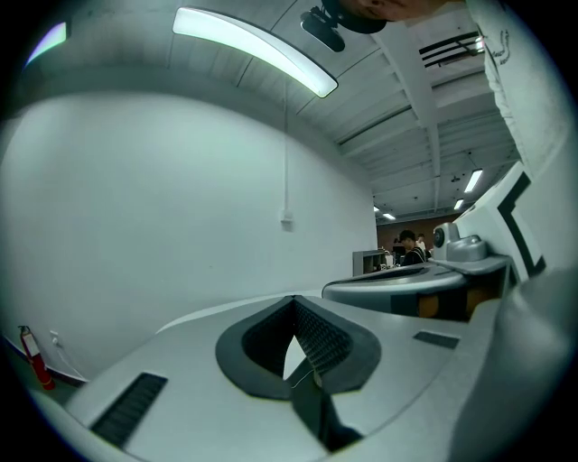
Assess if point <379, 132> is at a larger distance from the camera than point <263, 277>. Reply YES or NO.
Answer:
YES
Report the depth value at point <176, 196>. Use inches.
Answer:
24.4
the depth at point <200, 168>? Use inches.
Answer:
27.6
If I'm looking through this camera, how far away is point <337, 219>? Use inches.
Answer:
56.5
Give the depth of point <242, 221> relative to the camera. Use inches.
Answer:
33.0
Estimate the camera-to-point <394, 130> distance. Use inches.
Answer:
43.0
